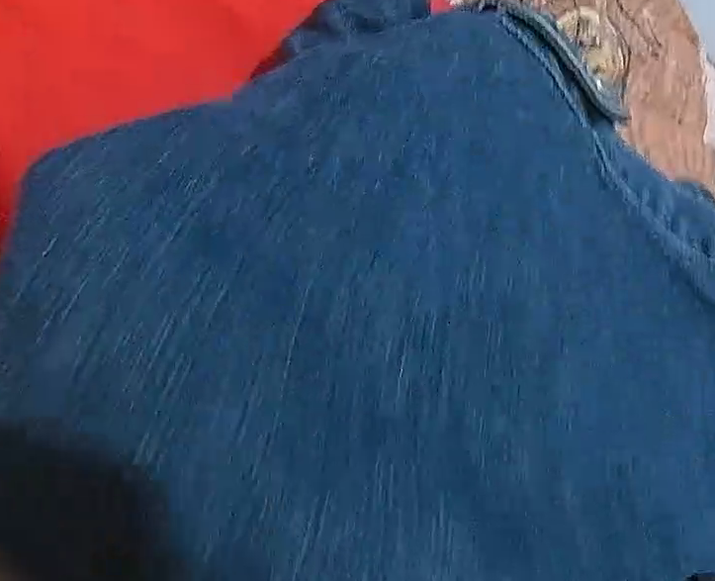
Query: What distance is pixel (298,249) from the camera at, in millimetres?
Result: Approximately 100 mm
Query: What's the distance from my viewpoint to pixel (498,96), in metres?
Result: Approximately 0.152 m
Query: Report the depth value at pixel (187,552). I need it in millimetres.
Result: Approximately 70 mm
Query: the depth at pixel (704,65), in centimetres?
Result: Approximately 51.8 cm
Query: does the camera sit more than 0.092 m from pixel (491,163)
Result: Yes
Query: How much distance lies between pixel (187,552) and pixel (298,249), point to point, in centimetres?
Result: Approximately 5.0 cm
